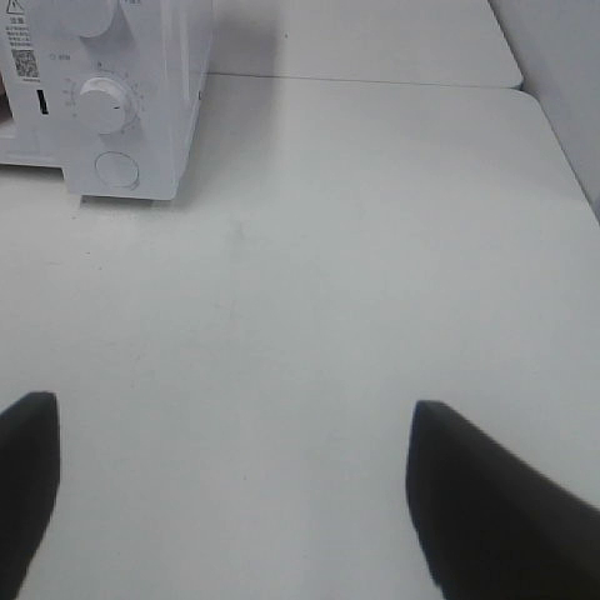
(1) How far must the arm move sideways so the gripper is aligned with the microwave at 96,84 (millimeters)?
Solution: left 92 millimeters
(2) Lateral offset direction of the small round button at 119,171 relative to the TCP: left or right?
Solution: left
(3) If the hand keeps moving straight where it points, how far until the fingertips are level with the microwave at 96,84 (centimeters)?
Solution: about 35.4 centimeters
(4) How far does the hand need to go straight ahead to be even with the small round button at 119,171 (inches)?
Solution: about 15.5 inches
